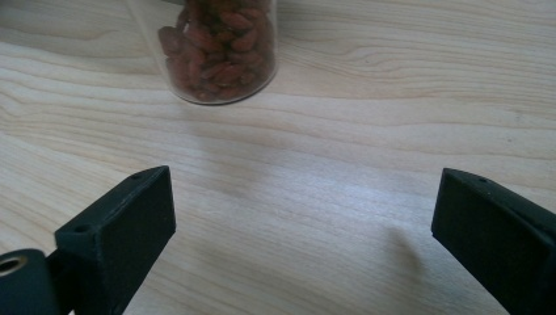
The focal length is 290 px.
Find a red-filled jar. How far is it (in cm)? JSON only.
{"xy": [219, 50], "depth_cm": 12.0}
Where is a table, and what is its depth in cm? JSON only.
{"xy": [341, 151], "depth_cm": 12.7}
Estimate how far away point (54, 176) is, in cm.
12.8
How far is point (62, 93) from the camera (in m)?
0.154
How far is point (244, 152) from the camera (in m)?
0.129
